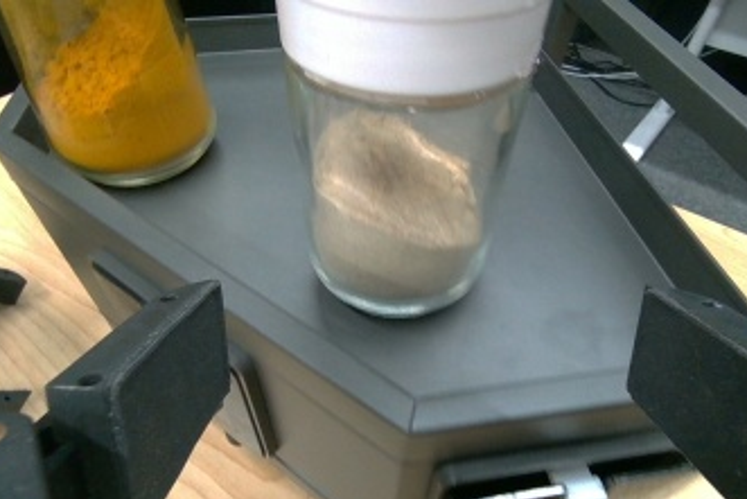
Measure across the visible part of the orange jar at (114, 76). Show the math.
Real span ≈ 6.7 cm
Edge pixels: (33, 104), (193, 51)
Apparent span = √((193 - 33)² + (104 - 51)²) = 169 px
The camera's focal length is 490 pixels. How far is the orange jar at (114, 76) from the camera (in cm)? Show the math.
Distance from the camera = focal length · real span / apparent span = 490 · 6.7 / 169 = 19.4 cm
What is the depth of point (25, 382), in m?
0.290
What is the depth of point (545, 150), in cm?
26.7
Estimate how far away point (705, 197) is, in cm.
162.1
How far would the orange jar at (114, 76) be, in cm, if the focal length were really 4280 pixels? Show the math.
Distance from the camera = focal length · real span / apparent span = 4280 · 6.7 / 169 = 169.7 cm
